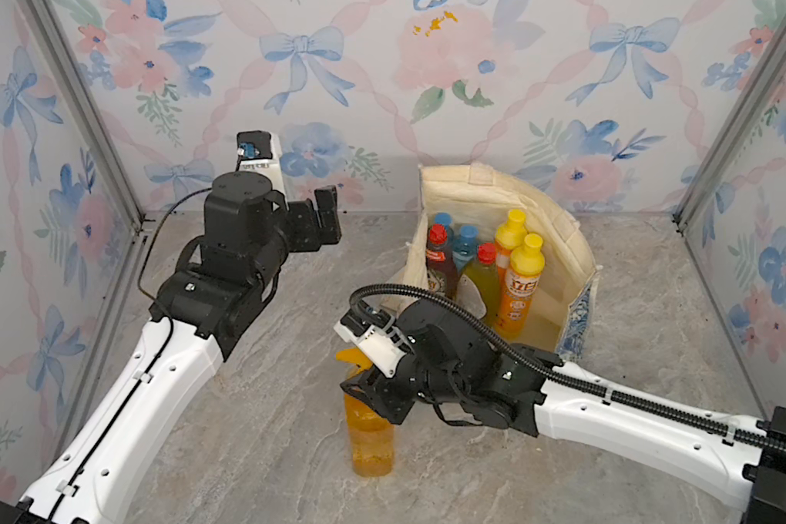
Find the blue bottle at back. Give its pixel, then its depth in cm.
(463, 246), 100.7 cm
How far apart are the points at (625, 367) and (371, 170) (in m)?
0.61
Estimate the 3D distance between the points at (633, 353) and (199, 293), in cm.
80.4
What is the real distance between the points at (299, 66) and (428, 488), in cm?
73.8
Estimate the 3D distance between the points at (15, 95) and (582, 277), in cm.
89.2
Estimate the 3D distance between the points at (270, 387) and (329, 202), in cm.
43.6
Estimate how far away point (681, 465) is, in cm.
47.9
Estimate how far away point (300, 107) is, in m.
1.07
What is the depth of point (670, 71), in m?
1.02
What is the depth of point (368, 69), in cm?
102.4
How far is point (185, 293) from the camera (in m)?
0.53
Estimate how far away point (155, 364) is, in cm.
48.1
